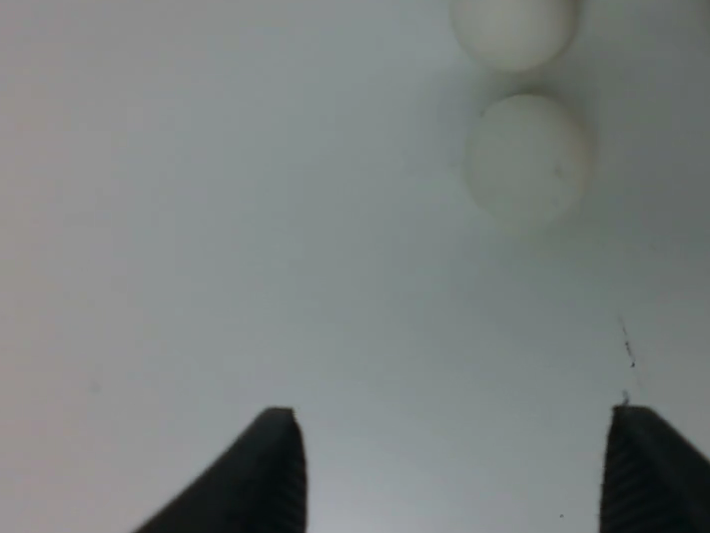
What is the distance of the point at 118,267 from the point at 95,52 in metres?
0.074

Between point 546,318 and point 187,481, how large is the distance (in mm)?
121

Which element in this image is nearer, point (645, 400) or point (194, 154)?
point (645, 400)

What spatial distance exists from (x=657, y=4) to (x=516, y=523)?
0.569ft

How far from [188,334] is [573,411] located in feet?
0.403

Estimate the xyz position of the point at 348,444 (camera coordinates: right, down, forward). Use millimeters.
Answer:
(-2, 55, 281)

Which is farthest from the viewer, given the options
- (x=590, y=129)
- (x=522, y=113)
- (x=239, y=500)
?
(x=590, y=129)

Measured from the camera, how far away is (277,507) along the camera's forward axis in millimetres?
100

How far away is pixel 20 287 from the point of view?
0.987ft

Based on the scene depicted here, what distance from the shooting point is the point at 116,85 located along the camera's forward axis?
30.9cm

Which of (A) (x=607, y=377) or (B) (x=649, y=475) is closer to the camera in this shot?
(B) (x=649, y=475)

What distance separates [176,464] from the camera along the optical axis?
0.286 metres

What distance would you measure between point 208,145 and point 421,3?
8.5cm

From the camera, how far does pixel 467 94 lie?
0.965 ft

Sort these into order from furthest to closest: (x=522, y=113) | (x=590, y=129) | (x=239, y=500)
1. (x=590, y=129)
2. (x=522, y=113)
3. (x=239, y=500)

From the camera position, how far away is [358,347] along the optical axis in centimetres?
28.5

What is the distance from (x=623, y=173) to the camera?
0.931 feet

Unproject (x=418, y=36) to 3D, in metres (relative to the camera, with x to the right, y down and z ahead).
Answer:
(0.021, -0.077, 0.299)

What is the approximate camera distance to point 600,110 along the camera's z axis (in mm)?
288

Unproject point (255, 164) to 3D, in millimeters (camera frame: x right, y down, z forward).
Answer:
(-32, -33, 299)

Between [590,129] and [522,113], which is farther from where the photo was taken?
[590,129]

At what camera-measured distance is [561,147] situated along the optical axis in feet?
0.850
